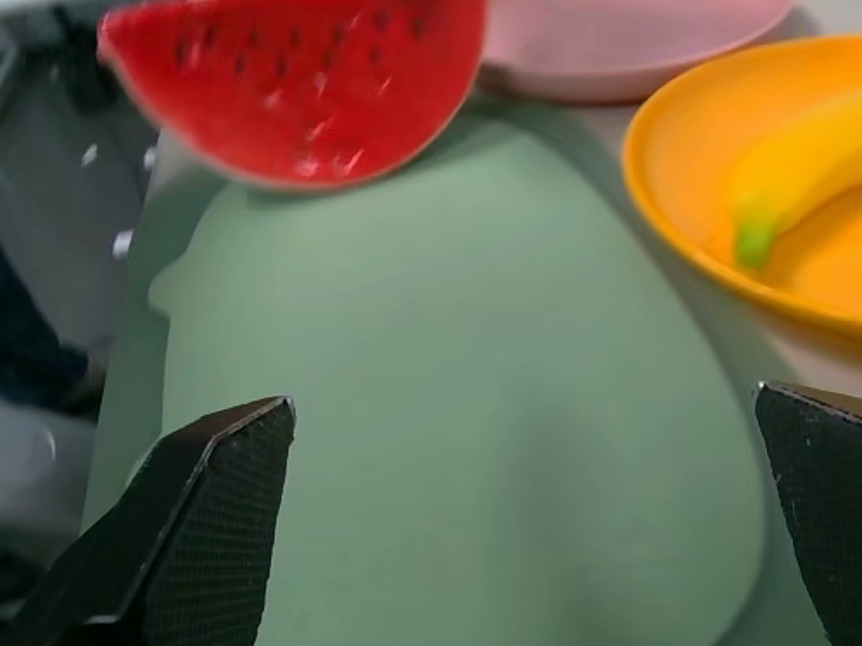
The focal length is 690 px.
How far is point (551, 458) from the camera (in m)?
0.20
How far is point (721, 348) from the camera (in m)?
0.21
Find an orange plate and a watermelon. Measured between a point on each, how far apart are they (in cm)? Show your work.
Orange plate: pixel (850, 285), depth ≈ 22.4 cm
Watermelon: pixel (316, 83), depth ≈ 28.0 cm
Difference across the image ≈ 20.8 cm
Depth difference = 28.0 - 22.4 = 5.6 cm
Straight-line distance = √(difference across the image² + depth difference²) = √(20.8² + 5.6²) = 21.5 cm
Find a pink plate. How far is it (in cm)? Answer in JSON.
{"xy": [584, 31], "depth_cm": 38.8}
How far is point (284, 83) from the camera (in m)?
0.28
